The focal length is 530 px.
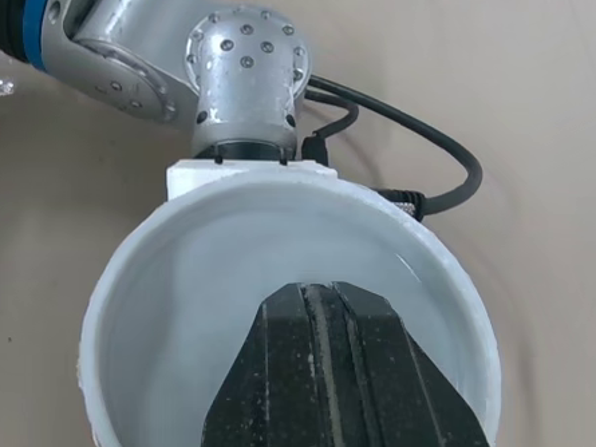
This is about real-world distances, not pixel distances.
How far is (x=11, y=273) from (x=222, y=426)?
20.3cm

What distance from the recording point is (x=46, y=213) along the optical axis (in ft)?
0.798

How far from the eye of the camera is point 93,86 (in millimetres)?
229

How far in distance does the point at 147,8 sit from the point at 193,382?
17.2cm

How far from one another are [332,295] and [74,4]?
0.618 ft

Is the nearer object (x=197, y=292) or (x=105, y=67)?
(x=197, y=292)

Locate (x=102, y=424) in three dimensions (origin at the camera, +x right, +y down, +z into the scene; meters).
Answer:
(-0.030, 0.031, 0.077)

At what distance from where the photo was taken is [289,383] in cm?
6.3

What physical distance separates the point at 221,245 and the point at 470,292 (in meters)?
0.049

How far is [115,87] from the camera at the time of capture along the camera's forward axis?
0.743ft

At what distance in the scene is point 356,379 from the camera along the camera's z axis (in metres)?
0.064

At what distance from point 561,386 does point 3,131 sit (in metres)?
0.297

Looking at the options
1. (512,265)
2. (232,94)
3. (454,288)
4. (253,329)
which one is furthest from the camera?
(512,265)

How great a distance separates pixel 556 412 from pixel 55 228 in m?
0.242

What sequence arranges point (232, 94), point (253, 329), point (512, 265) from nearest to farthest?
point (253, 329) < point (232, 94) < point (512, 265)

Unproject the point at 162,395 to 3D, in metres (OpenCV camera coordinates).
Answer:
(-0.025, 0.031, 0.093)

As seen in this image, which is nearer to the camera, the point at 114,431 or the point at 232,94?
the point at 114,431

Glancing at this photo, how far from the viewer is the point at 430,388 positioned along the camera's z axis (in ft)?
0.211

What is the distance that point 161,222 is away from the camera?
0.316 feet

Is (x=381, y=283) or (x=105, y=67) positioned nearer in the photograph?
(x=381, y=283)

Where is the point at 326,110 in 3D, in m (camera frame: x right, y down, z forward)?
(0.015, -0.063, 0.299)

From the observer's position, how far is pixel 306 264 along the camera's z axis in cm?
10.9

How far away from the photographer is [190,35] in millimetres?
219
